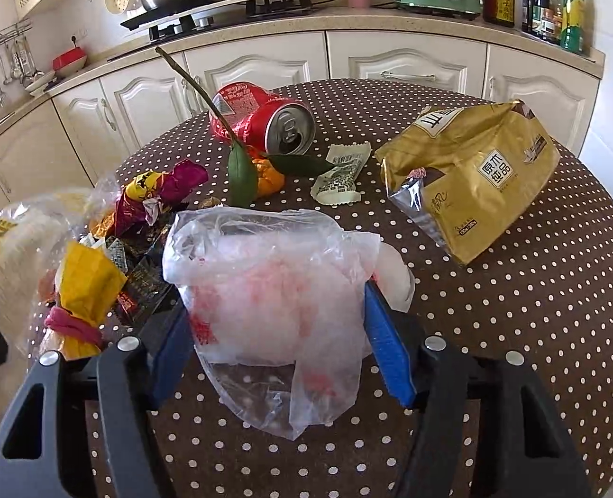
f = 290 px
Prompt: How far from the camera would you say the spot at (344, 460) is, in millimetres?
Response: 95 mm

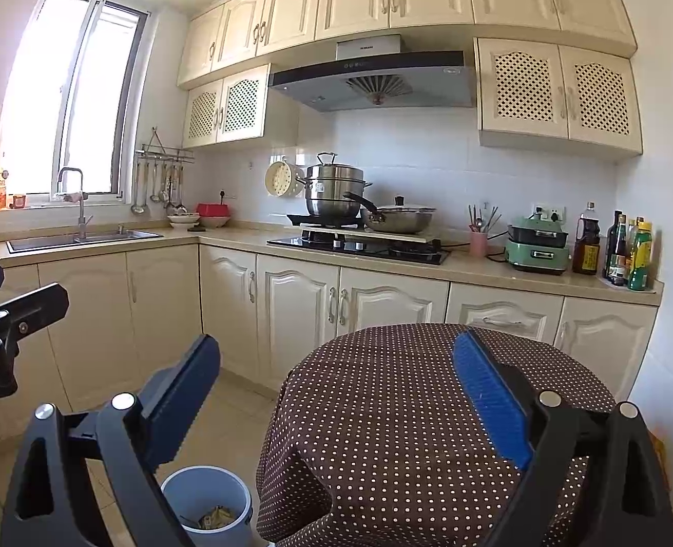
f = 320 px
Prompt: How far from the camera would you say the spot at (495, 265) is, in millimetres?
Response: 1090 mm

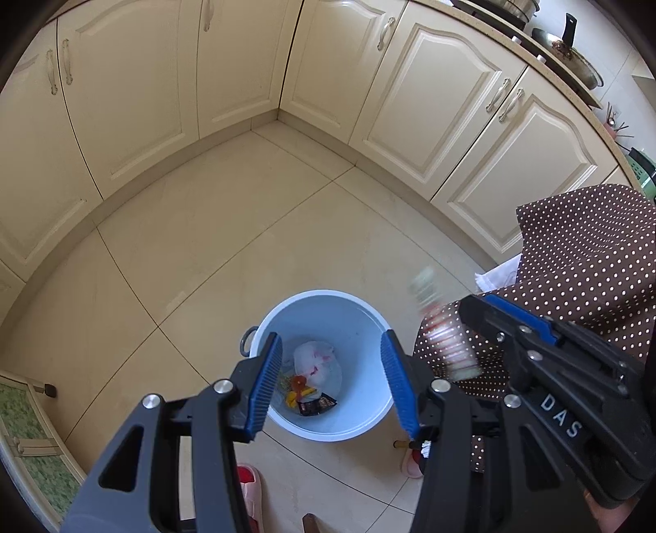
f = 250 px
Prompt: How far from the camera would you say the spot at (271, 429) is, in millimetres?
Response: 492 mm

